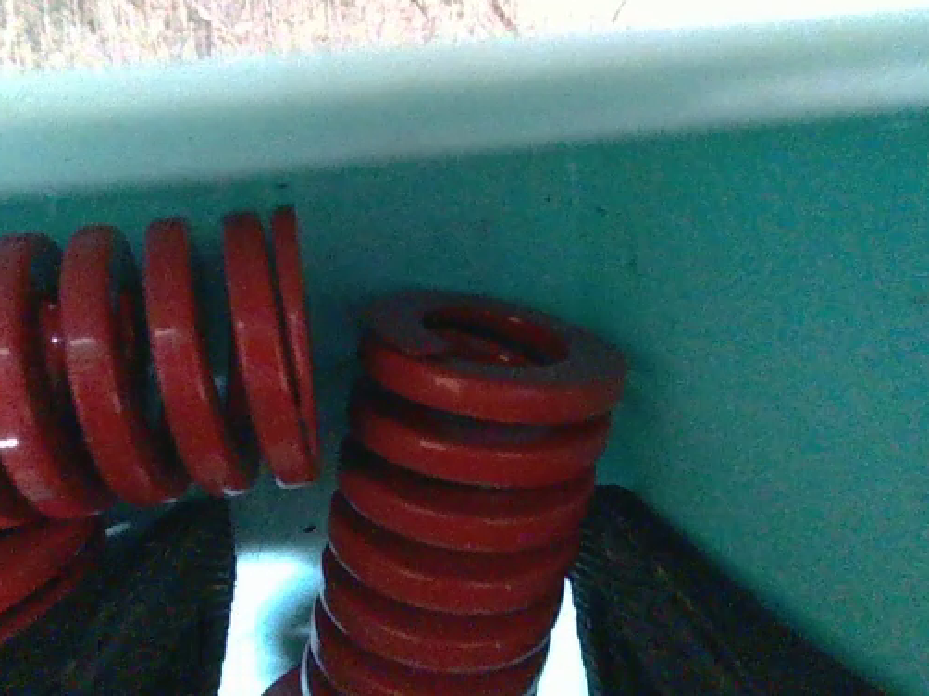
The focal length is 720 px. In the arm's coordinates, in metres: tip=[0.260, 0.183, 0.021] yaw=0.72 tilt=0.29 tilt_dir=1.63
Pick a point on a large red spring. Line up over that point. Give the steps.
Large red spring: at (487, 397)
Going straight down, the gripper lands at: (387, 526)
Error right in the picture ≈ 0.008 m
Error up in the picture ≈ 0.025 m
Picture right, in the arm's axes = (cos(yaw), sin(yaw)) = (cos(0.72), sin(0.72)) = (0.752, 0.659)
Picture up, in the arm's axes = (-sin(yaw), cos(yaw)) = (-0.659, 0.752)
Move = error right × picture right + error up × picture up = 0.008 × (0.752, 0.659) + 0.025 × (-0.659, 0.752) = (-0.010, 0.024) m
Goal = tip + move = (0.260, 0.183) + (-0.010, 0.024) = (0.250, 0.207) m
Distance to move = √((-0.010)² + 0.024²) = 0.026 m
Lined up before the move (within 0.02 m)? 0.026 ≥ 0.02, so no
